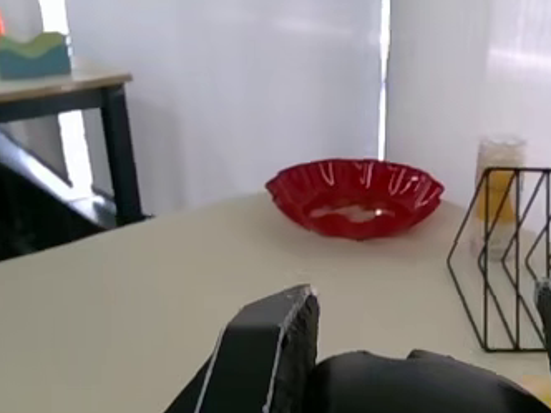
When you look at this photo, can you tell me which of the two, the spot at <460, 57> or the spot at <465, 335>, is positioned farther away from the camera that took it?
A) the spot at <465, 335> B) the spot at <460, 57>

B) the spot at <460, 57>

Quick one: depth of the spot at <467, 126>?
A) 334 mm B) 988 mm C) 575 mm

B) 988 mm

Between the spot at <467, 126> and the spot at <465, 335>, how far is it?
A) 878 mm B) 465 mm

B) 465 mm

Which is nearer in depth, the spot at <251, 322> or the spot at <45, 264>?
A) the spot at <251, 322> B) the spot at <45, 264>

A) the spot at <251, 322>

